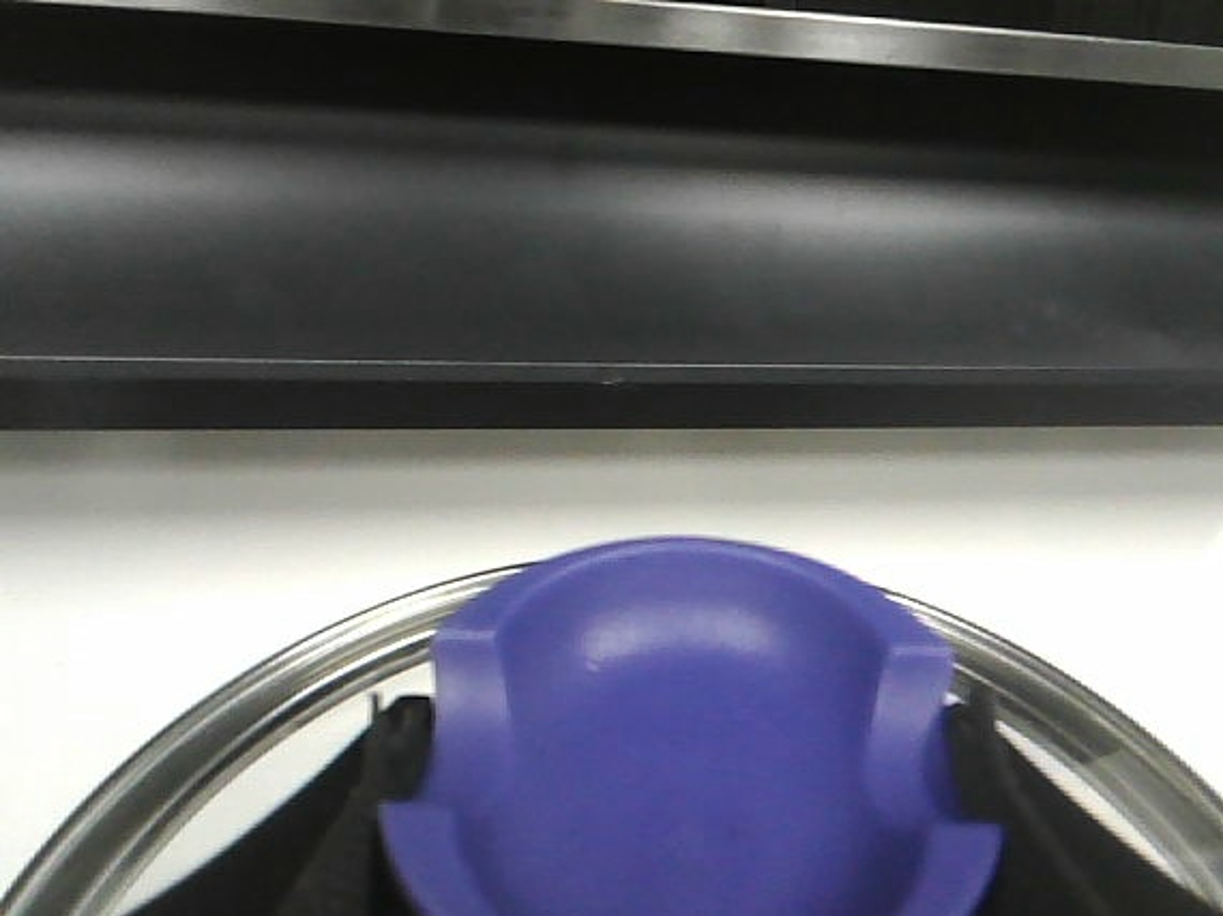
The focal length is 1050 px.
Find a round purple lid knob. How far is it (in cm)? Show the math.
Pixel: (679, 820)
Endpoints: (423, 784), (951, 784)
Size in the image = 951 - 423 = 528 px
Actual size ≈ 5.3 cm
Depth = focal length × actual size / size in the image = 1050 × 5.3 / 528 = 10.5 cm
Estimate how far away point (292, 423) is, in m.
0.325
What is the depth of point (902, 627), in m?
0.119
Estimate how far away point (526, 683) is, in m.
0.116
